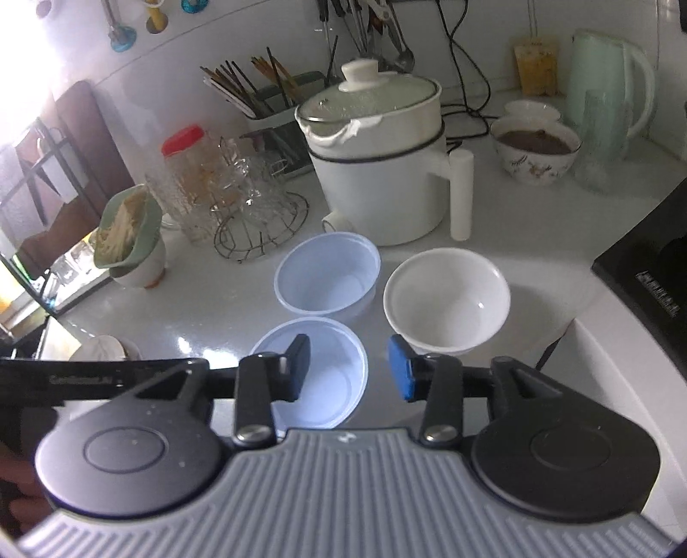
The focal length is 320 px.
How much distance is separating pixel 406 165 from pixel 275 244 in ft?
0.759

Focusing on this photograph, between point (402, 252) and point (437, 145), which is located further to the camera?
point (402, 252)

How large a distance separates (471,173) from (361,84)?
15.3 centimetres

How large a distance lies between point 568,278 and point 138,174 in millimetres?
775

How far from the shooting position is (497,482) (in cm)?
3.9

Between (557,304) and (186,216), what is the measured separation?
22.20 inches

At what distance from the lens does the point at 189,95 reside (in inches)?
19.84

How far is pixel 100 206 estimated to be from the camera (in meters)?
0.449

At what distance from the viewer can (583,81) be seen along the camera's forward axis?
376mm

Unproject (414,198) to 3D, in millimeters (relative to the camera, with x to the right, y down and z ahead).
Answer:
(74, -77, 354)

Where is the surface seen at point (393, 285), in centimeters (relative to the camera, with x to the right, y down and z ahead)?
(4.3, 1.9, 30.7)

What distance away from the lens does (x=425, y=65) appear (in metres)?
0.618

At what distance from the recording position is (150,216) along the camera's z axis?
16.14 inches

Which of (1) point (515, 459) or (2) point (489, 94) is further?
(2) point (489, 94)

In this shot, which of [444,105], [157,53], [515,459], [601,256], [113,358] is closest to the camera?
[515,459]

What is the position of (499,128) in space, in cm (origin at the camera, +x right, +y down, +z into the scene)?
(24.9, -22.7, 45.2)

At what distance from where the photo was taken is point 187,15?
401 mm

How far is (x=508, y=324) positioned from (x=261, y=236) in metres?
0.373

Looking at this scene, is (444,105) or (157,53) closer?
(157,53)

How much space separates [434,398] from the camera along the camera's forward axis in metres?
0.070

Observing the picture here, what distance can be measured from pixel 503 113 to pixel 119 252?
83.3 centimetres

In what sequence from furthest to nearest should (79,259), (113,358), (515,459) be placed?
(79,259) > (113,358) > (515,459)

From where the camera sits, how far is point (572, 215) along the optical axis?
37.0 cm
